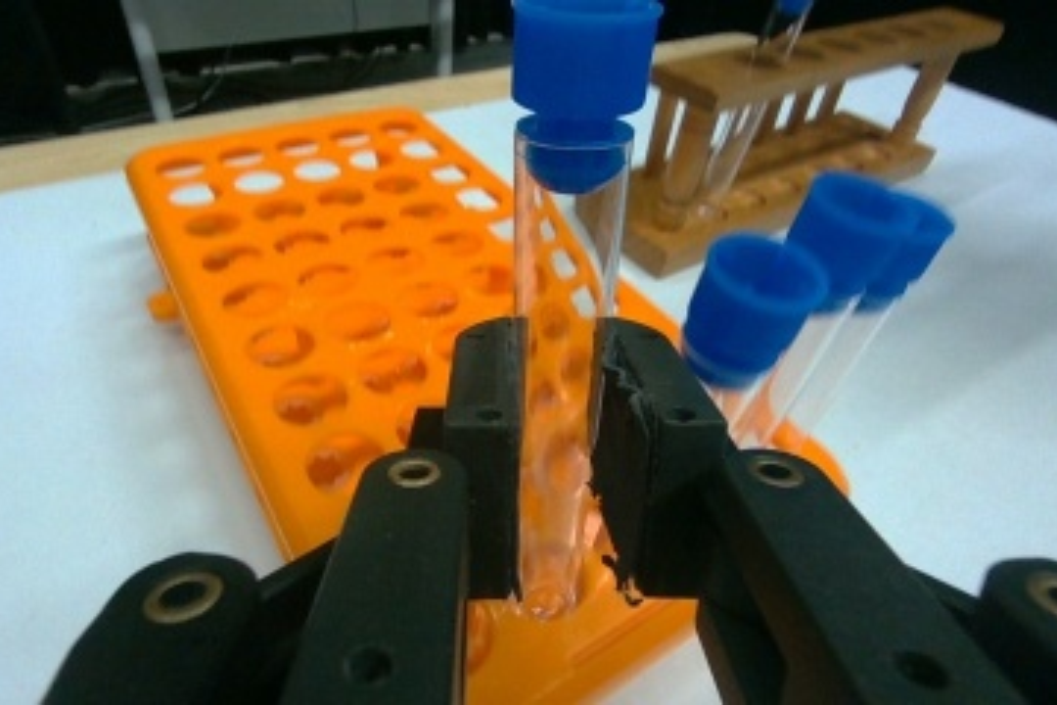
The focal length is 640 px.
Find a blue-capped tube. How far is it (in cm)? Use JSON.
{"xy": [585, 42], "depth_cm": 5.7}
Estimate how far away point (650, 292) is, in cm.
28.4
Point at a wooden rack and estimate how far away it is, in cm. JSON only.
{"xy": [814, 139], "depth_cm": 38.7}
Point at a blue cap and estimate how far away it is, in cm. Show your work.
Pixel: (761, 286)
Edges: (693, 295), (796, 329)
Span in pixels = √((796 − 693)² + (329 − 295)²) = 108 px
Actual span ≈ 1.4 cm
Distance from the camera = focal length × actual span / span in pixels = 640 × 1.4 / 108 = 8.3 cm
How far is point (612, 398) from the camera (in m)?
0.086
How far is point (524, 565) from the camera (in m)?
0.096
